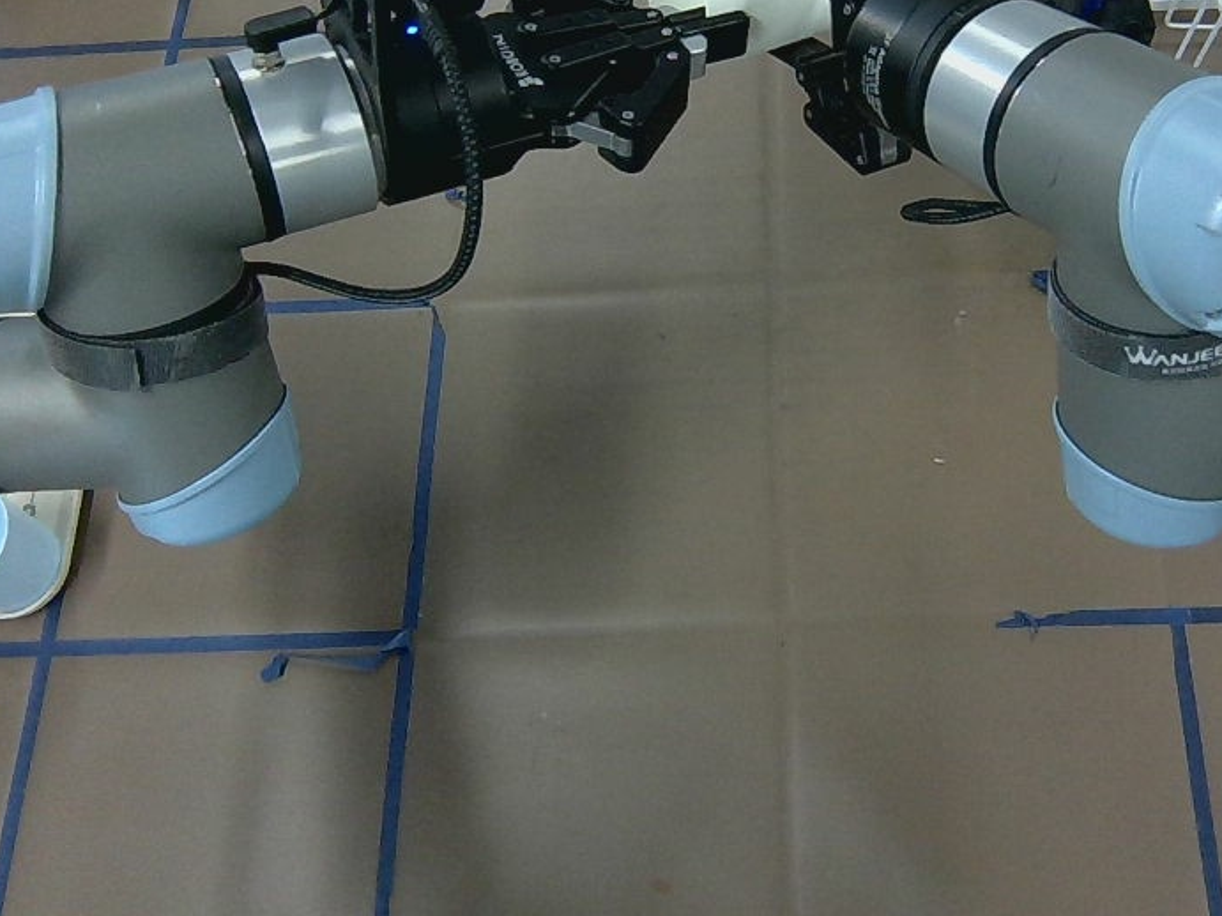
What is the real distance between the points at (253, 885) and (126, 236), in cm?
47.9
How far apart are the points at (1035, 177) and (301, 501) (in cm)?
59.7
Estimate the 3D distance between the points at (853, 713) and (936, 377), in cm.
23.1
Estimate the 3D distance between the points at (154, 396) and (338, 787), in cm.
38.5
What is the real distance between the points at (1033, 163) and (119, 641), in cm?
68.5
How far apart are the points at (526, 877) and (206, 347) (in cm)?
41.6
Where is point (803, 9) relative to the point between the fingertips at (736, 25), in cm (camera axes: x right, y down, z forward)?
3.2, -0.8, 0.3
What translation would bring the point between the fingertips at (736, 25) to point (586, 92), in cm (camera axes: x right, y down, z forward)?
-6.3, 4.3, -6.2
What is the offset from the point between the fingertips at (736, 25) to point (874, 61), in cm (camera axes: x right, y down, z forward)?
5.8, 3.2, -7.8
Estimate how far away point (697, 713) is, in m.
0.770
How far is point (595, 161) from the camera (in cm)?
93.8
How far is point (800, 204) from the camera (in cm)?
91.1
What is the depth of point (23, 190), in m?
0.430
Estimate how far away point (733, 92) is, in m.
0.953
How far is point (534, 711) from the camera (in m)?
0.774
